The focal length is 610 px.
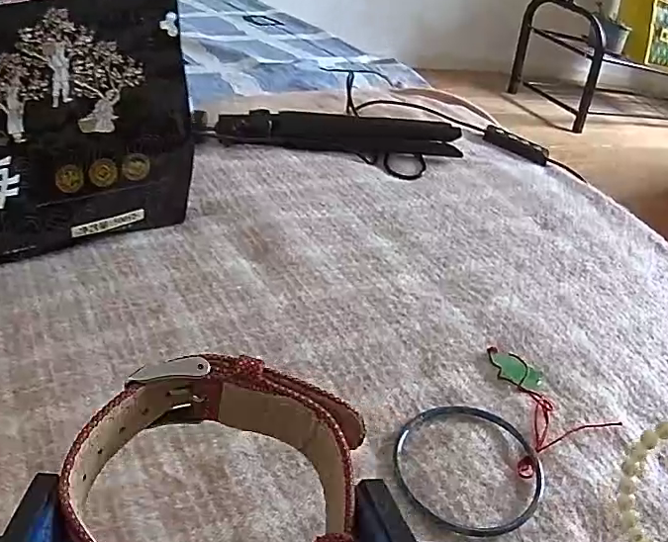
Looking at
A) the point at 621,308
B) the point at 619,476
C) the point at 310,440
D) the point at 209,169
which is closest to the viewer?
the point at 310,440

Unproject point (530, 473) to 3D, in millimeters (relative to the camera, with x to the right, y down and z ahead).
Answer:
(94, 89, 260)

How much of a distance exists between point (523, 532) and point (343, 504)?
162mm

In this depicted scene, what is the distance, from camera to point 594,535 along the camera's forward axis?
23.8 centimetres

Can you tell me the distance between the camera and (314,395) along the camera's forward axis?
0.411 feet

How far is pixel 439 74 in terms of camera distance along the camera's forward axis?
204.7 centimetres

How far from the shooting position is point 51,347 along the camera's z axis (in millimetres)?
271

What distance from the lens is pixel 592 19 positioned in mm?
1670

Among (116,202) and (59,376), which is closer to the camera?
(59,376)

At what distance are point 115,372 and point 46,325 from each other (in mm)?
51

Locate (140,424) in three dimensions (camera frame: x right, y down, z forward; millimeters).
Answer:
(-41, 32, 121)

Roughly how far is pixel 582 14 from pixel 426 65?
2.005 ft

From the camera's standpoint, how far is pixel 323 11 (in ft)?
5.81

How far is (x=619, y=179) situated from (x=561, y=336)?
1.42 m

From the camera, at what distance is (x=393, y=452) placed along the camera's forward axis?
0.26 m

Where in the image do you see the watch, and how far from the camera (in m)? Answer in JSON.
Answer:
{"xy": [217, 502], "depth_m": 0.221}

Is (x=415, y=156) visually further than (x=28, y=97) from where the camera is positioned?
Yes

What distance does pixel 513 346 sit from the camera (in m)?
0.33
